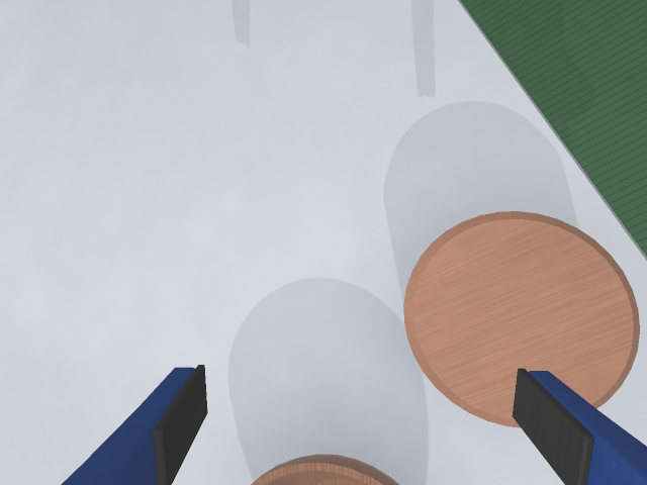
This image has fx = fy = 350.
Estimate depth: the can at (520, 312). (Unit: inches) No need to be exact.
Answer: It's 5 inches away.
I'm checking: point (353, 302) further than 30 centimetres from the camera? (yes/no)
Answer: No
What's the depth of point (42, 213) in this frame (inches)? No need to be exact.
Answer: That's 10 inches.
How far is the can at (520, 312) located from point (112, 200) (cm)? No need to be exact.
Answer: It's about 24 centimetres.
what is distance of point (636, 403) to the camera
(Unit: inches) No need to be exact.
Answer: Depth: 6 inches.
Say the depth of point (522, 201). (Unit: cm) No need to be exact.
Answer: Somewhere near 17 centimetres.
